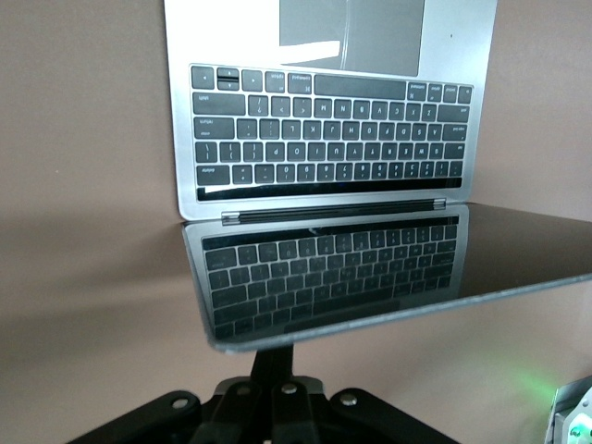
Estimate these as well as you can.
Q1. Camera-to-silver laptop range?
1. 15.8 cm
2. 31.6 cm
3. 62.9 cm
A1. 2

